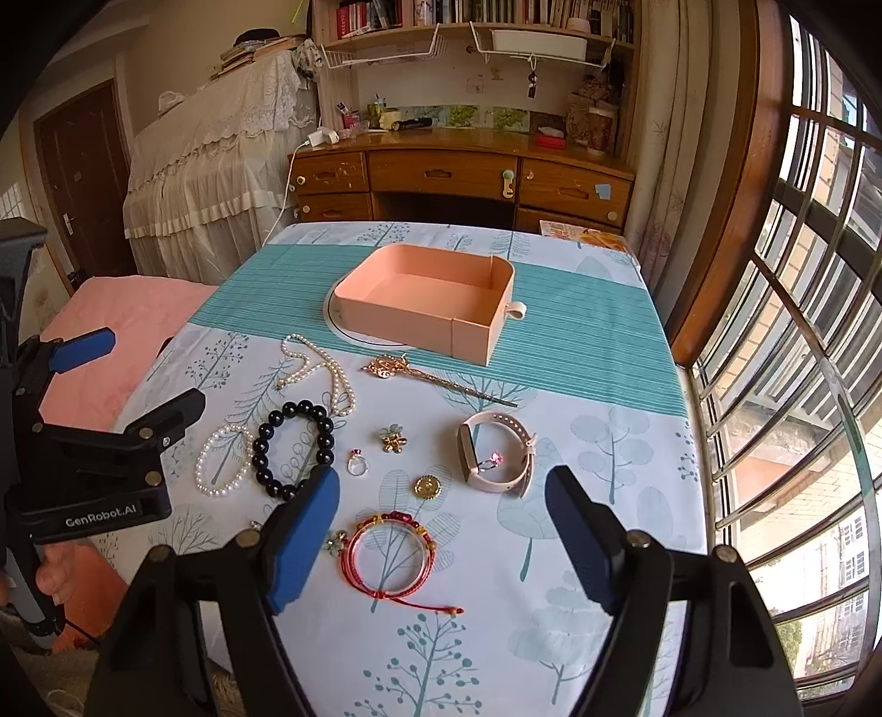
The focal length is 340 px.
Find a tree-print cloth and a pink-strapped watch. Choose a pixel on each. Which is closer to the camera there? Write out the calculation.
Tree-print cloth: at (586, 367), depth ≈ 32.4 cm
Pink-strapped watch: at (473, 466), depth ≈ 23.4 cm
Depths: 23.4 < 32.4
Answer: pink-strapped watch
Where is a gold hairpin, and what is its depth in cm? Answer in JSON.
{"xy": [384, 364], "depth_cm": 32.3}
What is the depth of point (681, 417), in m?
0.276
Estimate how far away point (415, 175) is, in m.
0.934
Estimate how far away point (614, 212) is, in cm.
81.6
